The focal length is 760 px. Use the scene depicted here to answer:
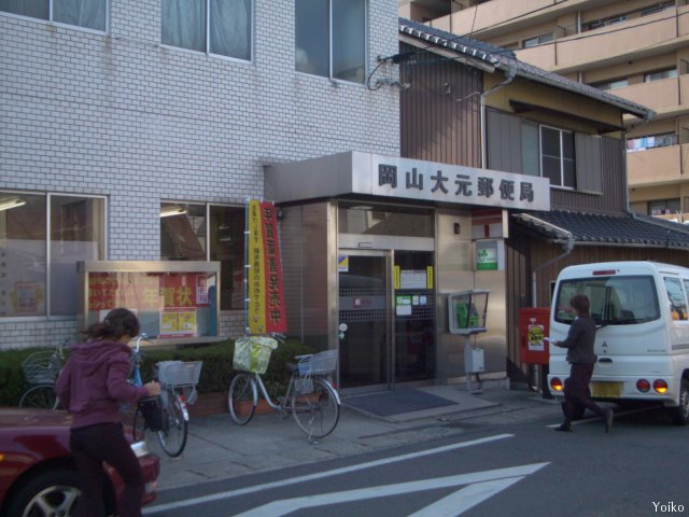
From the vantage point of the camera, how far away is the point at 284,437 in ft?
30.2

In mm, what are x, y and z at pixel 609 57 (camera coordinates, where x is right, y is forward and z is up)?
(10992, 31406, 8317)

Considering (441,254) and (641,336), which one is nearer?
(641,336)

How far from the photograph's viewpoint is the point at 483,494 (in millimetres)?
6555

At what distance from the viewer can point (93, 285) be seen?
995 cm

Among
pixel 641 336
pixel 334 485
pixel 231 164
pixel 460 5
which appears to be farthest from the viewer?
pixel 460 5

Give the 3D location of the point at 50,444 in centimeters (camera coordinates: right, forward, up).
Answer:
(-198, 510, -125)

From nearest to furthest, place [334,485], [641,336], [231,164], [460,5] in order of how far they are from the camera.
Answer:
1. [334,485]
2. [641,336]
3. [231,164]
4. [460,5]

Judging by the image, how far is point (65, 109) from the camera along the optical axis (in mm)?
10023

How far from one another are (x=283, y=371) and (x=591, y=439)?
13.9ft

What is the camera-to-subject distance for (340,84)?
1294cm

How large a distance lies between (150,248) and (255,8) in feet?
13.8

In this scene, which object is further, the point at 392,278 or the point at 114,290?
the point at 392,278

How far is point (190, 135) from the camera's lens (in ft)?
36.6

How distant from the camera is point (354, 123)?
516 inches

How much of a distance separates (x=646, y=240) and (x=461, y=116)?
5396 mm

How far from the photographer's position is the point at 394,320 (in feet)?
40.3

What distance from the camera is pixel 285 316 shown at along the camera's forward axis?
1176 centimetres

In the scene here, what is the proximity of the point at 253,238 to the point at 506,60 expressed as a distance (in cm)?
700

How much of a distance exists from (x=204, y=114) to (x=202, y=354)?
3643 millimetres

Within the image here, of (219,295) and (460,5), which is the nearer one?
(219,295)

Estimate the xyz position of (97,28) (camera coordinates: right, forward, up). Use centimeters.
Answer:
(-340, 1044, 316)

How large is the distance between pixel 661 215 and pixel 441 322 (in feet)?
70.9
